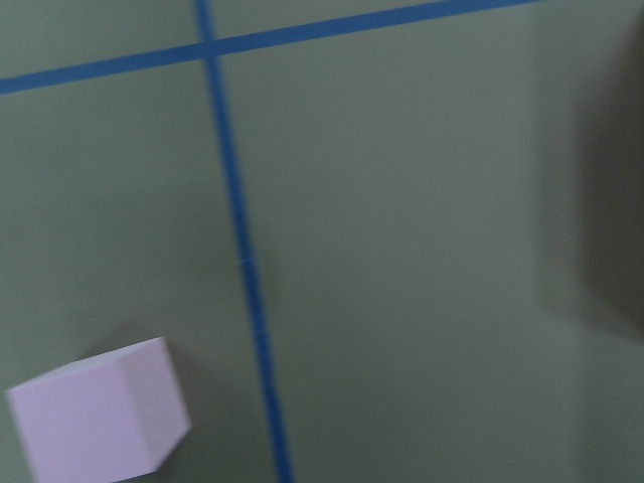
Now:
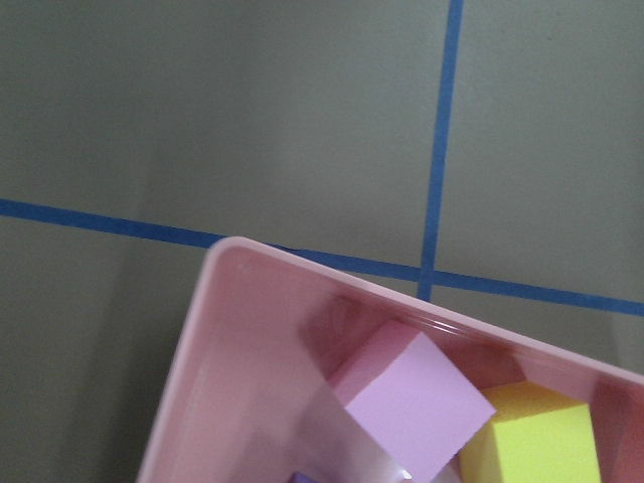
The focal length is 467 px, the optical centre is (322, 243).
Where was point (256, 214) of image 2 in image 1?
out of view
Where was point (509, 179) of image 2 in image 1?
out of view
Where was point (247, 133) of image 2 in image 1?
out of view
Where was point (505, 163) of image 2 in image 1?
out of view
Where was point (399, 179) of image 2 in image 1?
out of view
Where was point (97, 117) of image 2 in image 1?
out of view
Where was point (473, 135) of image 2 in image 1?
out of view
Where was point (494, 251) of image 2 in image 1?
out of view
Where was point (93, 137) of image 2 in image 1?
out of view
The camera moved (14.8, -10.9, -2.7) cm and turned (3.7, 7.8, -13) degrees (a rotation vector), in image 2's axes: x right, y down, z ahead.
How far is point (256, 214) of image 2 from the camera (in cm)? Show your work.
Match in image 1: out of view, so can't triangulate
Depth by eye ~ 33.6 cm
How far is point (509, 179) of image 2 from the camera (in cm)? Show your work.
Match in image 1: out of view, so can't triangulate
Depth by eye ~ 35.9 cm
